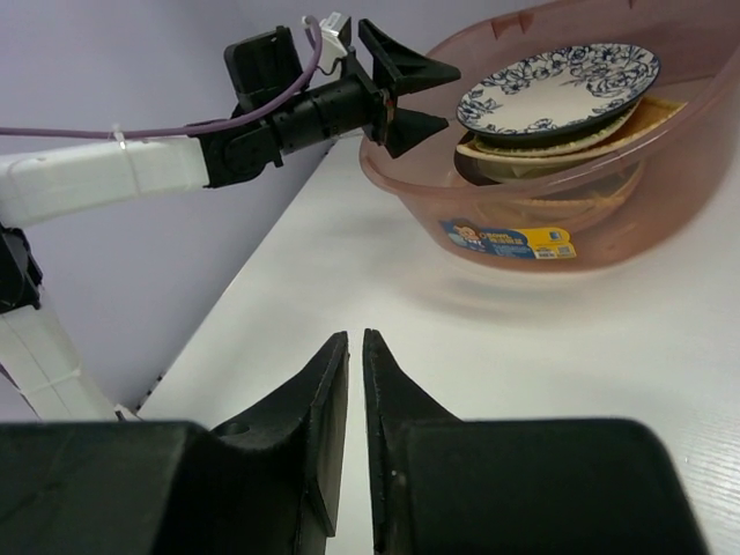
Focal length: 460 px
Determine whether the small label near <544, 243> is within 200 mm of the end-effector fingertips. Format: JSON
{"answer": false}
